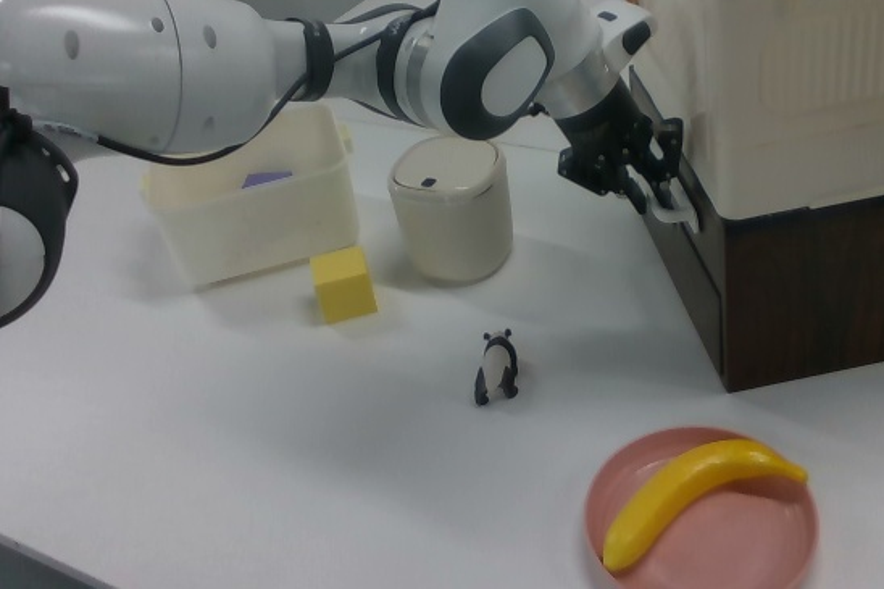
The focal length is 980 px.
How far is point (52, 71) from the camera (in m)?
0.554
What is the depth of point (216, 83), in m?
0.607
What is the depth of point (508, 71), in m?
0.764
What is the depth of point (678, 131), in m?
0.922
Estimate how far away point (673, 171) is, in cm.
95.3
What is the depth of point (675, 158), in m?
0.939
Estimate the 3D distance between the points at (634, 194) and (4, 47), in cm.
61.3
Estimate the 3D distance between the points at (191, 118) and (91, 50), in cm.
7.0
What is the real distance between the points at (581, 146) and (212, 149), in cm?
37.3
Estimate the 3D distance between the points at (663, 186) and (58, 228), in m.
0.596
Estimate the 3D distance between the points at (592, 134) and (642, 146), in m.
0.066
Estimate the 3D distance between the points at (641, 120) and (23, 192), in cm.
55.1
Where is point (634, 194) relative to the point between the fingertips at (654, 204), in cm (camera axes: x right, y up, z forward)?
-2.2, 1.0, -1.4
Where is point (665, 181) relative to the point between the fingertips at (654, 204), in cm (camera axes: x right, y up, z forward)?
0.8, 2.3, -2.6
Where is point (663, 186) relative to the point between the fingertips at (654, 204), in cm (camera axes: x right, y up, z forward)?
0.5, 1.8, -3.3
